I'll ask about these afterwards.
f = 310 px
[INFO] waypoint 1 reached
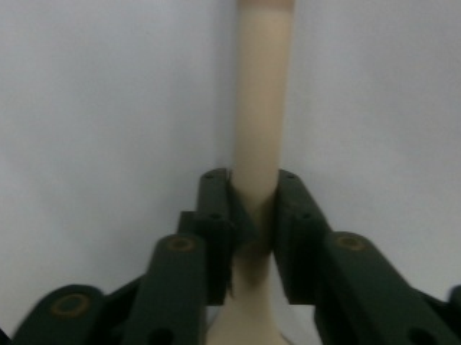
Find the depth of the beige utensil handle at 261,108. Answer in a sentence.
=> The beige utensil handle at 261,108 sits 8.2 cm from the camera.
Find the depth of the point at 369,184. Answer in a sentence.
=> From the viewpoint of this photo, the point at 369,184 is 11.2 cm away.
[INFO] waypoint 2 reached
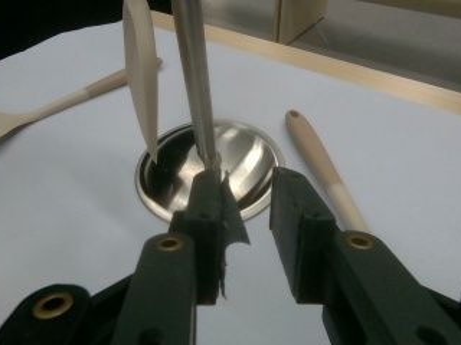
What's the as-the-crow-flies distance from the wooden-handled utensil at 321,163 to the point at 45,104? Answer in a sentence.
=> From the wooden-handled utensil at 321,163 to the point at 45,104 it is 36.2 cm.
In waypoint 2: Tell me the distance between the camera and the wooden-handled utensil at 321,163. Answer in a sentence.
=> The range from the camera to the wooden-handled utensil at 321,163 is 29.2 cm.
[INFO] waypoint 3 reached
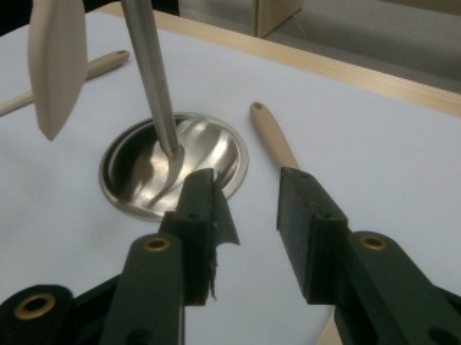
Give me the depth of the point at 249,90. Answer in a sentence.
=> Relative to the camera, the point at 249,90 sits at a depth of 39.3 cm.
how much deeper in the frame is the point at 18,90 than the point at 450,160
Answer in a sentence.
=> Measured from the camera, the point at 18,90 sits behind the point at 450,160 by 9.5 cm.
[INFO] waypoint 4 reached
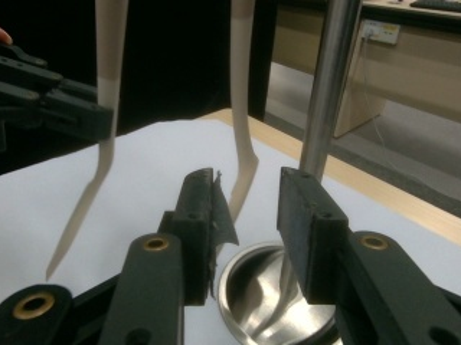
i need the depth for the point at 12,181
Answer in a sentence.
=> The z-distance from the camera to the point at 12,181 is 48.8 cm.
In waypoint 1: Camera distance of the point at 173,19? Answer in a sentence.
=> The camera sees the point at 173,19 at a depth of 9.5 cm.
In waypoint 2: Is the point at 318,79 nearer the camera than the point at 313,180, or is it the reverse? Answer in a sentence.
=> The point at 318,79 and the point at 313,180 differ in depth, and the closer of them is the point at 313,180.
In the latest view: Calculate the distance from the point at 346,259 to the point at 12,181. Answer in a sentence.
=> The point at 12,181 lies at a distance from the point at 346,259 of about 56.2 cm.
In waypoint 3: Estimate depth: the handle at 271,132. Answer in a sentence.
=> The z-distance from the camera to the handle at 271,132 is 31.7 cm.
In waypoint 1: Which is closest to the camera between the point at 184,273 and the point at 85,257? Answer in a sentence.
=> Comparing the point at 184,273 with the point at 85,257, the nearer to the camera is the point at 184,273.
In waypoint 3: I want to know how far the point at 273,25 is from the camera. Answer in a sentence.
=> The point at 273,25 lies at roughly 185.2 cm from the camera.
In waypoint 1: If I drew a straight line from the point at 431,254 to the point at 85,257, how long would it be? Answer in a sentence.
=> Measured in 3D, the distance from the point at 431,254 to the point at 85,257 is 13.1 cm.
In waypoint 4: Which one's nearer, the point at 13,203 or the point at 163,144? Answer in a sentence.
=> Of the point at 13,203 and the point at 163,144, the camera is closer to the point at 13,203.
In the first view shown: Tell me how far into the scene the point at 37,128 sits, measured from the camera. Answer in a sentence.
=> The camera is separated from the point at 37,128 by 10.3 cm.
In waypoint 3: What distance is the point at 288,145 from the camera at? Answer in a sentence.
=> The image puts the point at 288,145 at a depth of 30.8 cm.
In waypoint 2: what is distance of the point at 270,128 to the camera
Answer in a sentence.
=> As far as I can tell, the point at 270,128 is 35.3 cm from the camera.
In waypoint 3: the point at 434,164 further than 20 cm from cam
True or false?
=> true
